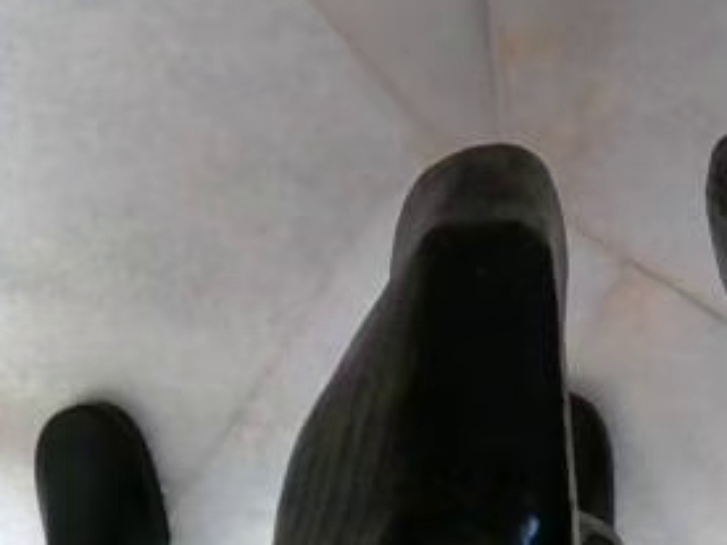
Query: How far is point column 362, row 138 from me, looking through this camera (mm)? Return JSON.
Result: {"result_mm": 662}
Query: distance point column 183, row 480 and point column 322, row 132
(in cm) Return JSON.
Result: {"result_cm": 22.8}
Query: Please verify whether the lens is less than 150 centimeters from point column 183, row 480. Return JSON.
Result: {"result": true}
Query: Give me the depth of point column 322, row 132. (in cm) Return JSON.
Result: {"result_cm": 66.7}
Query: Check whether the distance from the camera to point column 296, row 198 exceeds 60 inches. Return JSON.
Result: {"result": false}
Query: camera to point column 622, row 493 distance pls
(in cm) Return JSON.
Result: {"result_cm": 62.9}
